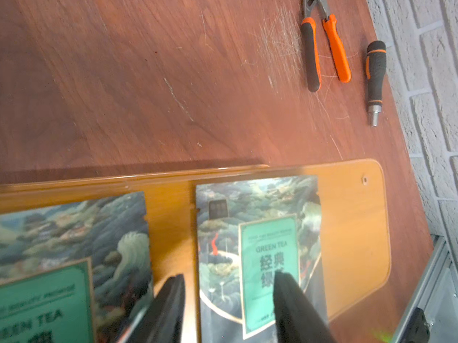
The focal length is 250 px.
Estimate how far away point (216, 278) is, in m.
0.114
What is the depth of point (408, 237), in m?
0.538
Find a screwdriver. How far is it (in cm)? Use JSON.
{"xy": [376, 48], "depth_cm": 46.9}
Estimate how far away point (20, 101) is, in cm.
19.5
